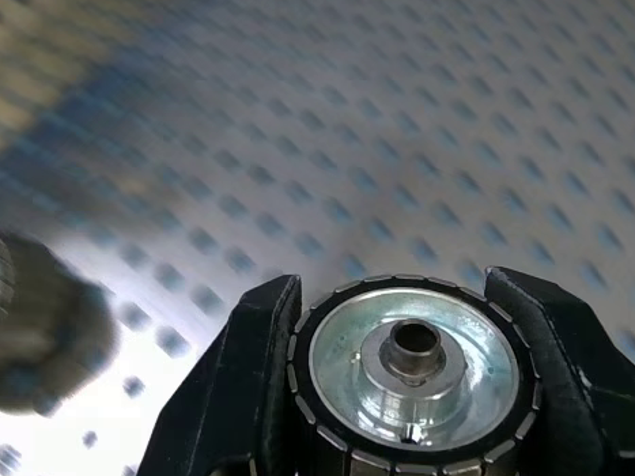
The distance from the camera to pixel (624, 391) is 63mm.
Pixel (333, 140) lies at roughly 185mm from the camera.
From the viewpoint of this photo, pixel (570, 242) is 158mm away.
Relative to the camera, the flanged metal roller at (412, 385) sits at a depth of 72mm.
